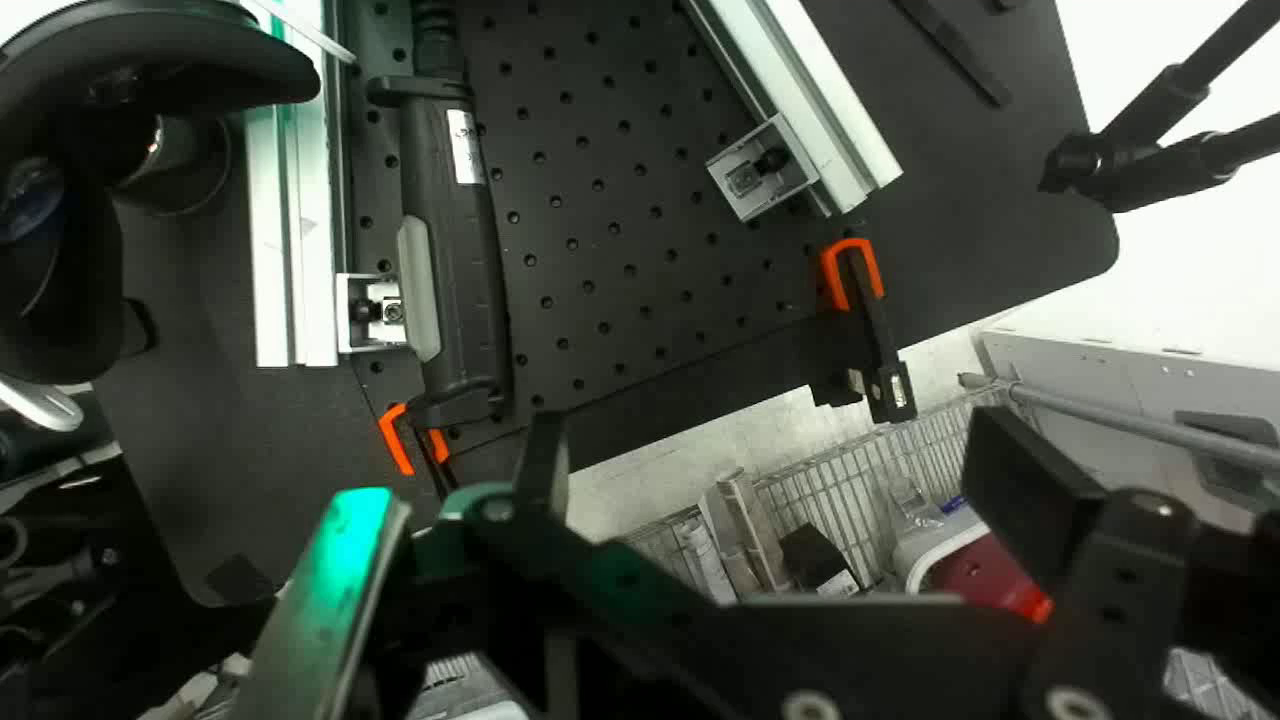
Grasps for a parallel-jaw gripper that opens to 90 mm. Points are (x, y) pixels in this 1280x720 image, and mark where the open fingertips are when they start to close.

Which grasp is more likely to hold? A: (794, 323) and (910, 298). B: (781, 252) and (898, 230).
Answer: A

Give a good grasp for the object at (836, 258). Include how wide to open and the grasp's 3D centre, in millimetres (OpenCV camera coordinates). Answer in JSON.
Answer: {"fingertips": [[831, 338], [892, 316]], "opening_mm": 39, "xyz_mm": [131, -19, 429]}

